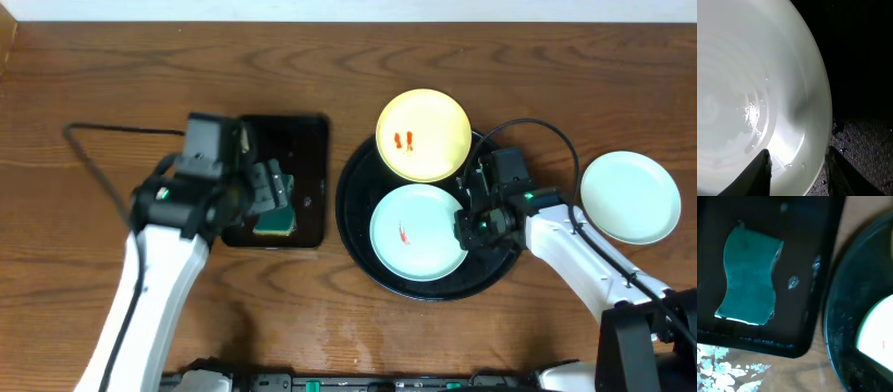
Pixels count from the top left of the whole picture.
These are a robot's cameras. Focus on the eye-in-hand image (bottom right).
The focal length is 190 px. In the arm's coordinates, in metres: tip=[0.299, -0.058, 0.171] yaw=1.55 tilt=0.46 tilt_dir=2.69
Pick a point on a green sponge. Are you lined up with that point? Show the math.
Green sponge: at (748, 277)
Going straight down, the gripper lands at: (744, 309)
Offset right in the picture: about 0.005 m
Offset up in the picture: about 0.042 m
Picture right, in the arm's axes = (cos(yaw), sin(yaw)) = (cos(1.55), sin(1.55)) = (0.021, 1.000)
Picture up, in the arm's axes = (-sin(yaw), cos(yaw)) = (-1.000, 0.021)
Move = offset right * picture right + offset up * picture up = 0.005 * (0.021, 1.000) + 0.042 * (-1.000, 0.021) = (-0.042, 0.006) m
Goal = tip + move = (0.299, -0.058) + (-0.042, 0.006) = (0.257, -0.052) m
Length of the move = sqrt((-0.042)^2 + 0.006^2) = 0.042 m
Lined up (within 0.02 m)? 0.042 >= 0.02, so no
